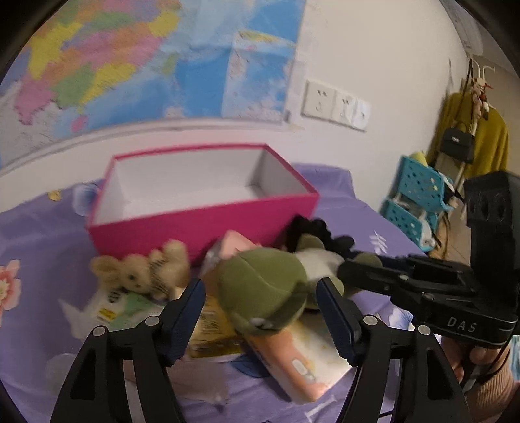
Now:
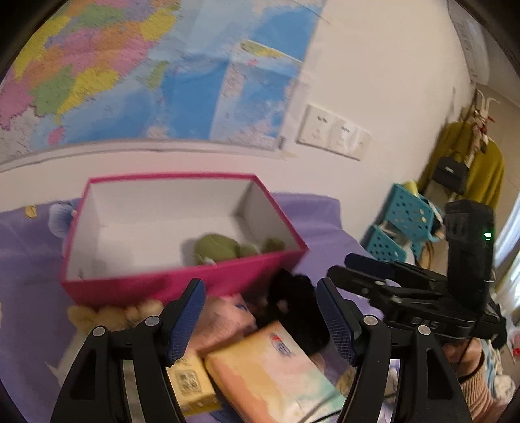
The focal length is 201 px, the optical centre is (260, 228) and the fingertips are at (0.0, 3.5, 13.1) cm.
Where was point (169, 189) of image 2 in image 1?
[189, 160]
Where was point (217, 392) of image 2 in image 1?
[238, 335]
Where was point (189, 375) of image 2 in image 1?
[210, 315]
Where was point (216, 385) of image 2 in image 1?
[237, 331]
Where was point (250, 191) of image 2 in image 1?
[263, 158]
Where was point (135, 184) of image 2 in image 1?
[157, 157]
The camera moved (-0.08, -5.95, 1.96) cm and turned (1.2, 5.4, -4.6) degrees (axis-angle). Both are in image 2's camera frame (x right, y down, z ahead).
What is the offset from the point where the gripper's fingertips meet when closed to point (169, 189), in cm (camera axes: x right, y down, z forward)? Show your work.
In image 1: (189, 160)
Lens distortion: too large to triangulate
Depth ≈ 28.9 cm
Right of the camera ≈ -14.4 cm
Down from the camera ≈ -6.3 cm
From the fingertips = (right, down, depth) - fingertips = (-14.4, -6.3, 28.9) - (0.0, 3.5, 13.1) = (-14.4, -9.8, 15.8) cm
Between the fingers? no
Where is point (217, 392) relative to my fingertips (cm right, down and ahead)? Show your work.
In image 1: (238, 335)
Lens distortion: too large to triangulate
Depth ≈ 14.9 cm
Right of the camera ≈ -4.4 cm
Down from the camera ≈ 16.4 cm
From the fingertips = (right, down, depth) - fingertips = (-4.4, 16.4, 14.9) - (0.0, 3.5, 13.1) = (-4.4, 12.9, 1.8) cm
Between the fingers? no
